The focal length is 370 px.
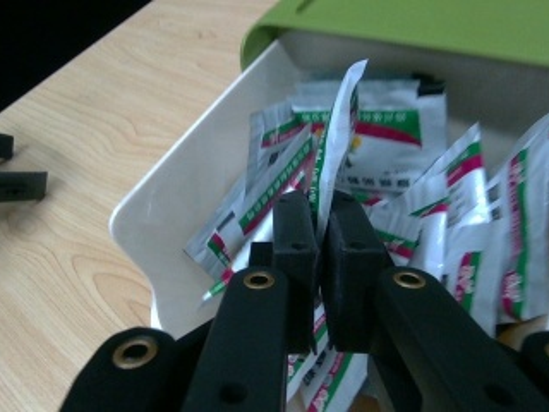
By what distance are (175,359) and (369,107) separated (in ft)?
0.446

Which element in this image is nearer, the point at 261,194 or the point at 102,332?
the point at 261,194

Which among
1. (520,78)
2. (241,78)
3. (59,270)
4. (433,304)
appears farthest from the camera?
(59,270)

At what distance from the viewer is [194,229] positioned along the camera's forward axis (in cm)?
17.1

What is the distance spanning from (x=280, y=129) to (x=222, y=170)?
0.034 m

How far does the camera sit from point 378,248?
7.7cm

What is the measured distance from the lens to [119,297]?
0.810 feet

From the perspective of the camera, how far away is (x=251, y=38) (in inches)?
6.49

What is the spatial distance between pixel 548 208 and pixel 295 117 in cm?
11.3

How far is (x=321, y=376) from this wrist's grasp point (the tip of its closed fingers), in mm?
61

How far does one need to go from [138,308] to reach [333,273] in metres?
0.194

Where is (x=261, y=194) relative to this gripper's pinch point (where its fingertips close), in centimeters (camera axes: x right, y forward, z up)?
(-1.5, 6.3, 1.2)

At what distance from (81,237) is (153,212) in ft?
0.559

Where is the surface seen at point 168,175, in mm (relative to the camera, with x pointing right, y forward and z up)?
(-42, 150, 12)

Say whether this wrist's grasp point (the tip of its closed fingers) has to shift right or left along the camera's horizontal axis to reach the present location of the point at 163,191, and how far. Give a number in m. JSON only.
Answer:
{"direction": "left", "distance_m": 0.054}

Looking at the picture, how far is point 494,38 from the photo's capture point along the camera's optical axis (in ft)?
0.419

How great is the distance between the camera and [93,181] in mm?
320

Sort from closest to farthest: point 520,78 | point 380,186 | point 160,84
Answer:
point 520,78 < point 380,186 < point 160,84

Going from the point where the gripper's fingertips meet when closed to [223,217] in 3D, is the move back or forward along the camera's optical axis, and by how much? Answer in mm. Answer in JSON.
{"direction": "forward", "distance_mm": 61}

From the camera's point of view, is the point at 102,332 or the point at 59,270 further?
the point at 59,270

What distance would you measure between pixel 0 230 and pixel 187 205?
239mm

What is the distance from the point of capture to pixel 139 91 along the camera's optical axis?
0.389 meters

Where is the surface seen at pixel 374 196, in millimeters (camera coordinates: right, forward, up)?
(56, 208, 5)

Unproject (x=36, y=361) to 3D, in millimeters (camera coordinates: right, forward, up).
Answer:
(-148, 231, -97)

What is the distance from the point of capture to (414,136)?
164mm

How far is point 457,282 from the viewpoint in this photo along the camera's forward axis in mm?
120

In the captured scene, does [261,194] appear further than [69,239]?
No
